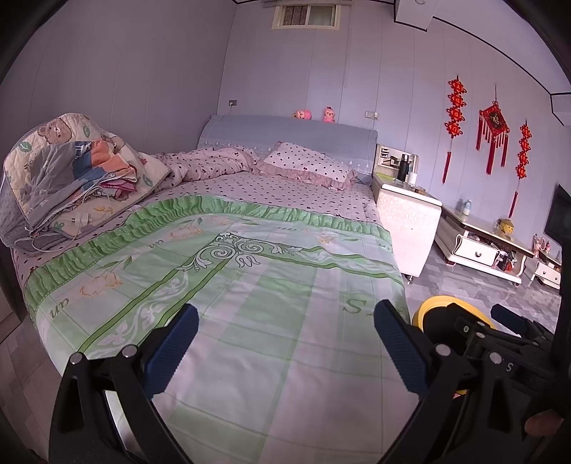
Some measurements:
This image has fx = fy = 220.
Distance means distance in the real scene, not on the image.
* **Euclidean point (311,83)–point (327,170):** 129 centimetres.
* **Euclidean point (232,301)–point (239,77):** 293 centimetres.
* **Euclidean point (297,174)–point (138,341):** 168 centimetres.
